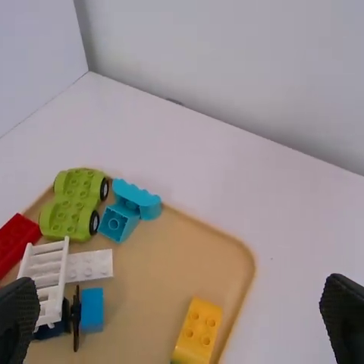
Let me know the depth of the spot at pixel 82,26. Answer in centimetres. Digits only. 52
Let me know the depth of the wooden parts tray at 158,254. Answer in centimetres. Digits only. 34
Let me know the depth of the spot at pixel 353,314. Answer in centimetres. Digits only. 8
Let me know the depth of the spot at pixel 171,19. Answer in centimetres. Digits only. 43
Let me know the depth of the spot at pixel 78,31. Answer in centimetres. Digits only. 49
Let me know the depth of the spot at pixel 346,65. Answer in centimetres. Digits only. 36
